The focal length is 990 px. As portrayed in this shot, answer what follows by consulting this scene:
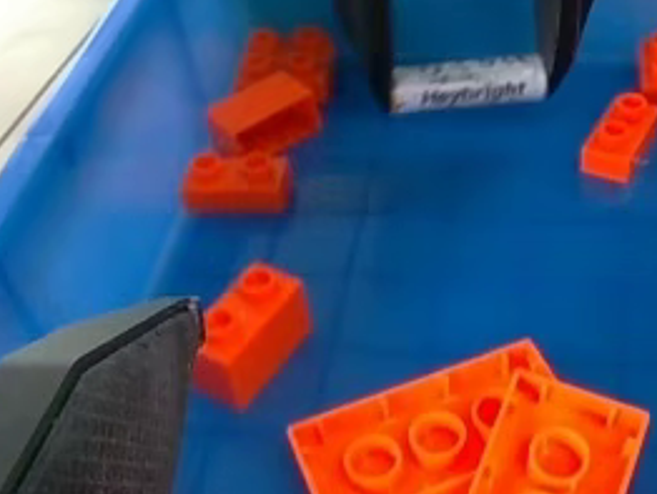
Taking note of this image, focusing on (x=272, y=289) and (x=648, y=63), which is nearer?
(x=272, y=289)

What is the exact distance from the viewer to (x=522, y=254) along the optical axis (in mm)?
266

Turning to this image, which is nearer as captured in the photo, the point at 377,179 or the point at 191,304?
the point at 191,304

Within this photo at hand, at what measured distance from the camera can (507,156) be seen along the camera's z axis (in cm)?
29.6

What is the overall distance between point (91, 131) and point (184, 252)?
1.94 inches

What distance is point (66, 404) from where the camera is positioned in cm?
7.3

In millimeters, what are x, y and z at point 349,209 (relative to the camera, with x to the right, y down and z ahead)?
(7, -11, 289)

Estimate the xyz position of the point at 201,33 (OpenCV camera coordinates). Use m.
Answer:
(-0.038, -0.065, 0.308)

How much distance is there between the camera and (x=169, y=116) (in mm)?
287

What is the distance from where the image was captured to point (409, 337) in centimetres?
25.1

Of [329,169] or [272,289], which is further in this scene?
[329,169]

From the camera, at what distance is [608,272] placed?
257mm

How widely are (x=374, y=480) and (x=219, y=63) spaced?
16.1 cm

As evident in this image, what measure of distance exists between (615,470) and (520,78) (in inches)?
6.01

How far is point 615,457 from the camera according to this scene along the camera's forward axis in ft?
0.645

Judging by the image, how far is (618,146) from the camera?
0.280 m

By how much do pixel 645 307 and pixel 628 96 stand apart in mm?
78
